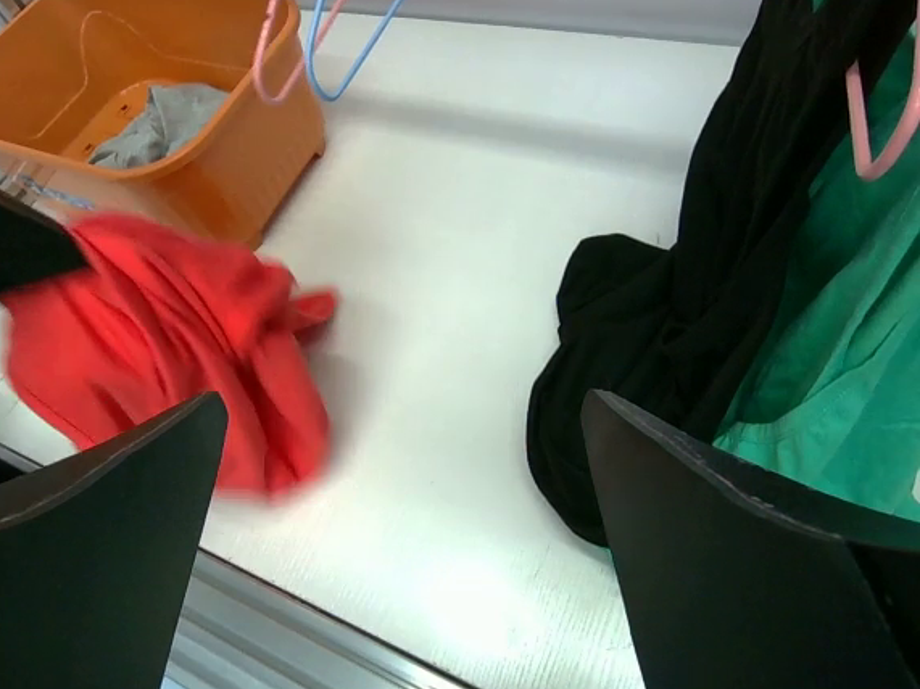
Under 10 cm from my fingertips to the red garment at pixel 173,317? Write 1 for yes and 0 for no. 0
